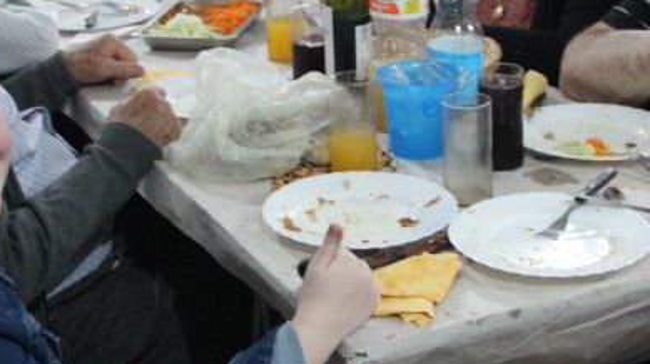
the white dinner plate at (550,254) or the green glass bottle at (348,2) nearer to camera
[A] the green glass bottle [B] the white dinner plate
B
If you measured the dirty plate with crumbs at (360,209) with a tape, what would you get along its longest side?
[A] 2 ft [B] 1 ft
B
